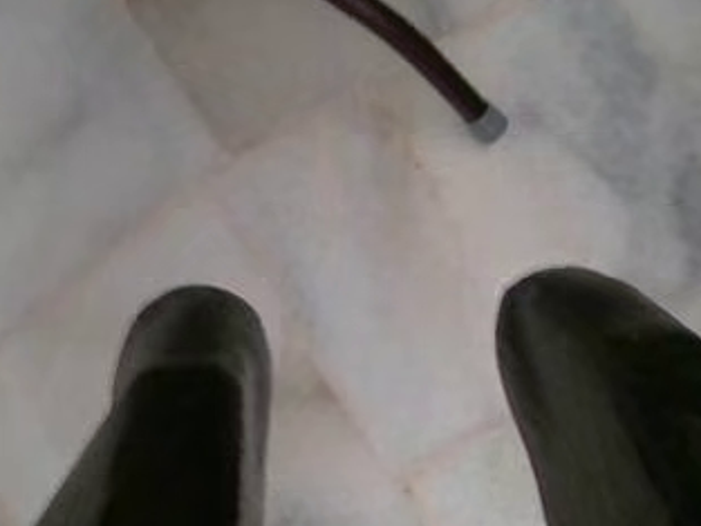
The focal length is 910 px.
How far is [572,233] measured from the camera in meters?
0.687

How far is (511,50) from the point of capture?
2.376ft

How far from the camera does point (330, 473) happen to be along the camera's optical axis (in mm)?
636

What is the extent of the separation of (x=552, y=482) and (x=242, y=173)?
2.001 feet

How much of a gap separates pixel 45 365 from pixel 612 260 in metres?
0.425

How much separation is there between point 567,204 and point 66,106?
391mm

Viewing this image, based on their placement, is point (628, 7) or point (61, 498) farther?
point (628, 7)

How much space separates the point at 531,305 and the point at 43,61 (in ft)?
2.209

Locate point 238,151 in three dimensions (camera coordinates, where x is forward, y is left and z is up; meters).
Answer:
(0.687, 0.086, 0.085)

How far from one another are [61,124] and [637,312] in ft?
2.155

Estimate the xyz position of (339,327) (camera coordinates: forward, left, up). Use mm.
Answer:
(660, 9, -48)

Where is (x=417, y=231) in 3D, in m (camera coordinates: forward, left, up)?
(0.681, -0.050, 0.023)

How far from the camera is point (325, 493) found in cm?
63.2

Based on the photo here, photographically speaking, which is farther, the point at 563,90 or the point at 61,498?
the point at 563,90

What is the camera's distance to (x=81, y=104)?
2.262 ft

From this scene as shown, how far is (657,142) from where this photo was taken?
0.711 m

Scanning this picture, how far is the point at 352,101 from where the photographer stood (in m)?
0.703

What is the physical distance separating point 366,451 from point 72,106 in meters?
0.346

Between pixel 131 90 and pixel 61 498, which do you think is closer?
pixel 61 498

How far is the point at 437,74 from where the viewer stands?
25.20 inches

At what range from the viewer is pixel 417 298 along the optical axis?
0.668 meters
